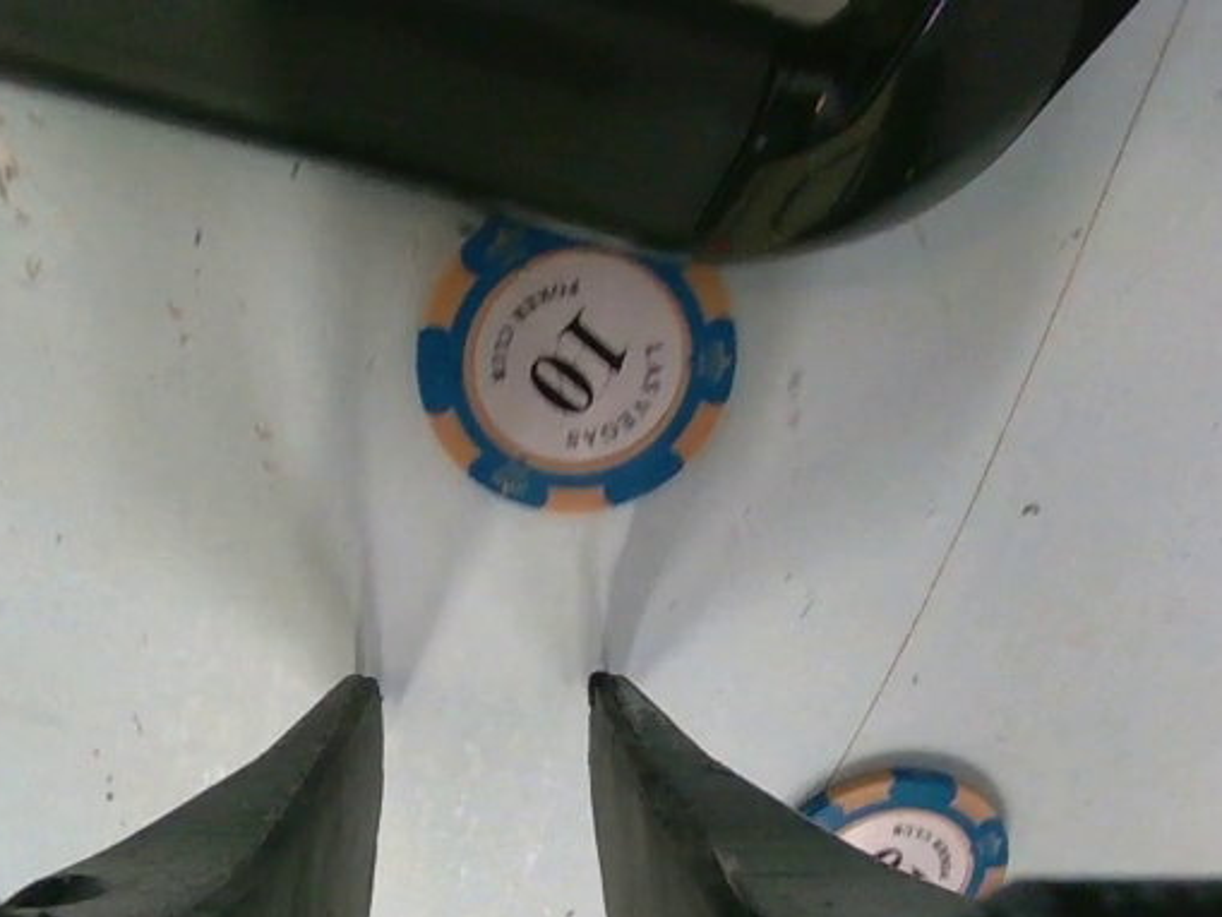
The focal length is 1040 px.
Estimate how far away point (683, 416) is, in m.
0.135
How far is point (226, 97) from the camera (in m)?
0.099
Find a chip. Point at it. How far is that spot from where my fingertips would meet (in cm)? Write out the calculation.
Where the fingertips would meet: pixel (485, 699), depth ≈ 14.9 cm
Chip: pixel (574, 342), depth ≈ 13.0 cm
Ahead = object depth - fingertip depth = 13.0 - 14.9 = -1.9 cm
Right of the fingertips ≈ 1.1 cm
Down from the fingertips ≈ -4.7 cm
Total distance = √(ahead² + right² + down²) = √((-1.9)² + 1.1² + (-4.7)²) = 5.2 cm
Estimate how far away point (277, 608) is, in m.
0.145
